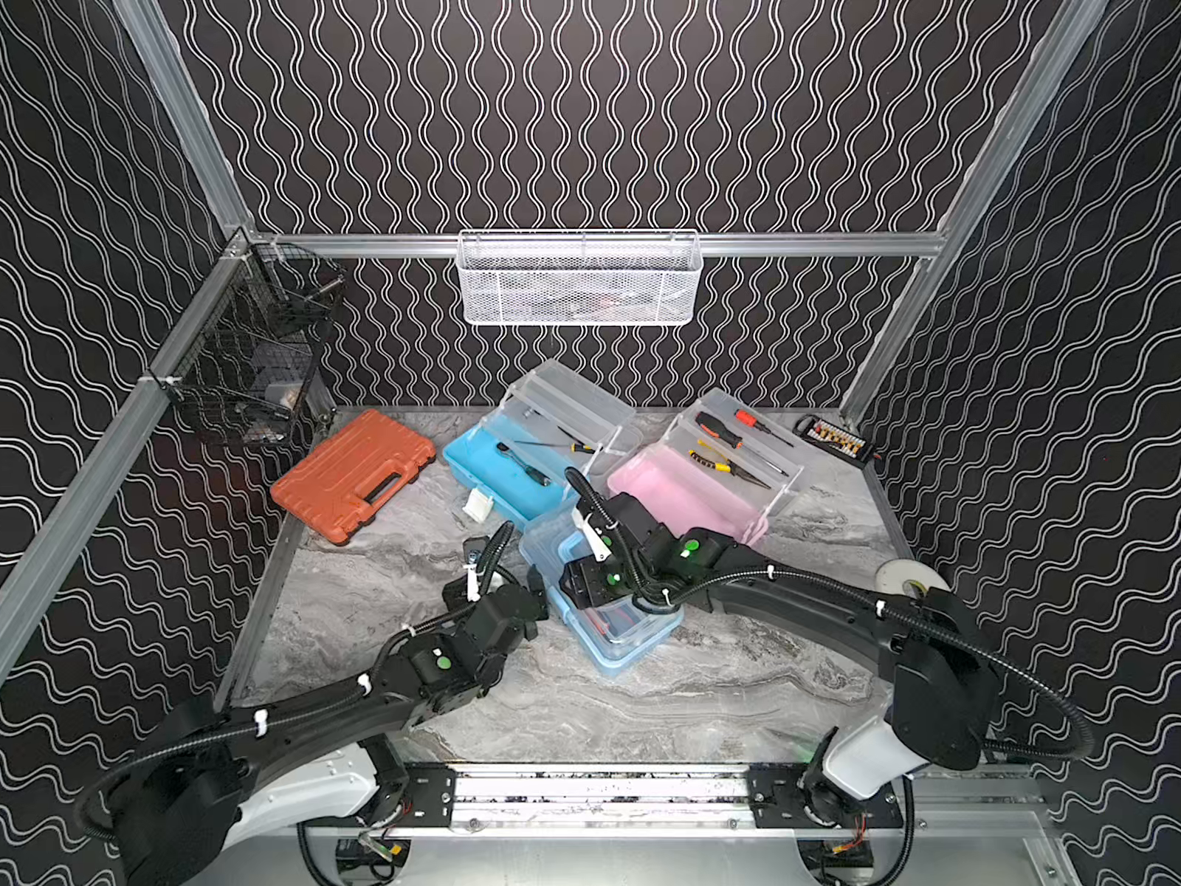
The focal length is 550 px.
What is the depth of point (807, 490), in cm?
107.2
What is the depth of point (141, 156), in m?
0.715
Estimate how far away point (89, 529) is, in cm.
59.2
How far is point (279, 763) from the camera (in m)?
0.454
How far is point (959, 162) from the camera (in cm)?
86.3
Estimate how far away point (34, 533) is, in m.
0.567
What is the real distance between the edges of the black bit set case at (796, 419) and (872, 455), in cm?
16.4
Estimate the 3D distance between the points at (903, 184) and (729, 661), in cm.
81.8
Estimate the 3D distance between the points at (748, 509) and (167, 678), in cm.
94.0
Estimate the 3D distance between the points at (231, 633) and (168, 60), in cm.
84.2
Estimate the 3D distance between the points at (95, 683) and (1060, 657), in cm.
120.2
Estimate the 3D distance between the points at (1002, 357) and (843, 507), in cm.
35.8
